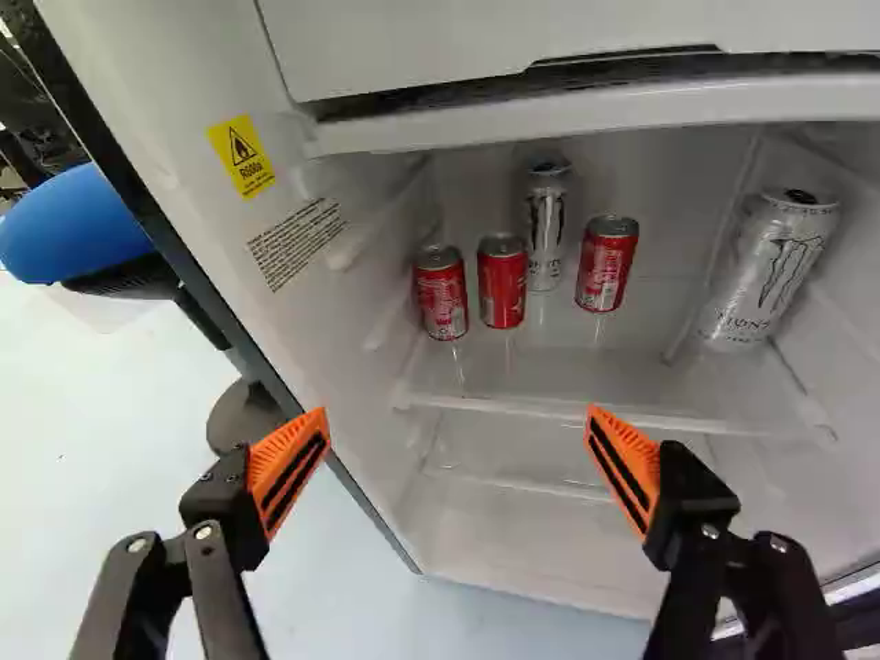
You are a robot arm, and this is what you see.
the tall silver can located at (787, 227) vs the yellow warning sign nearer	the yellow warning sign
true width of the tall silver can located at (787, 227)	6.0 cm
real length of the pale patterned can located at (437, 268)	11.3 cm
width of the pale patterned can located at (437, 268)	5.6 cm
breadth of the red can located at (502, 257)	5.3 cm
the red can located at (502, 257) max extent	11.1 cm
